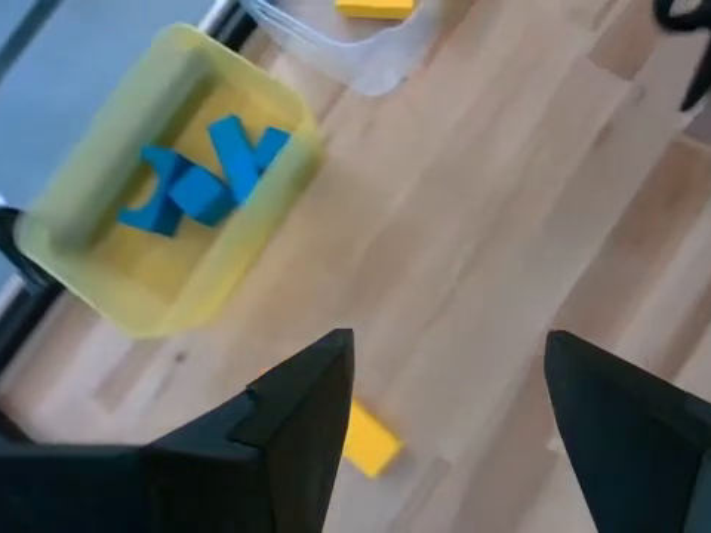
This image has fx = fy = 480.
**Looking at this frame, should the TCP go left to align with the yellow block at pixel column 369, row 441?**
yes

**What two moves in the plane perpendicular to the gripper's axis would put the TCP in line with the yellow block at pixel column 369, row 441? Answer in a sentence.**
To line the gripper up with the yellow block at pixel column 369, row 441 in its own frame, it should move 0.041 m left and 0.158 m down.

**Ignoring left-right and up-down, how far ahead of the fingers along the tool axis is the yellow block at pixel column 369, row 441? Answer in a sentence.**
Measured along the approach axis, the fingertips are short of the yellow block at pixel column 369, row 441 by 0.162 m.

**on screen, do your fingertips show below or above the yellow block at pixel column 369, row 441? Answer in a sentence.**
The fingertips appear above the yellow block at pixel column 369, row 441 in the photo.

